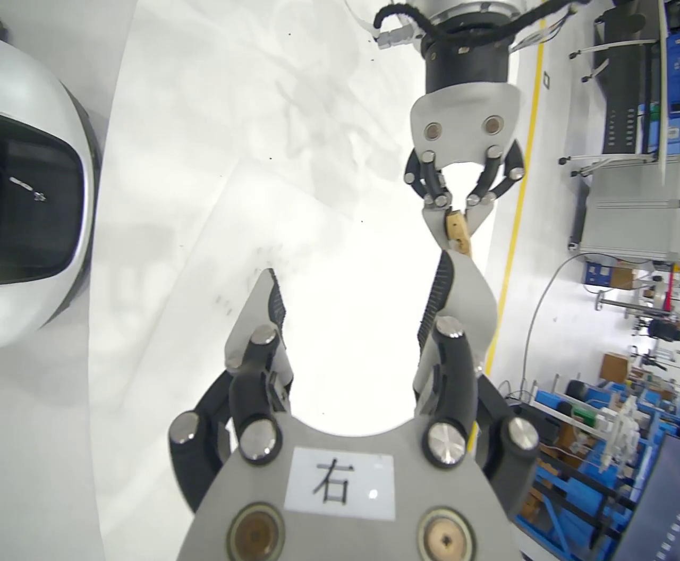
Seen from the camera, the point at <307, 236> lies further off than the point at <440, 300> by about 8.4 inches.
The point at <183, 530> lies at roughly 11.2 inches from the camera.
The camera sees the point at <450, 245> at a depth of 7.2 inches.
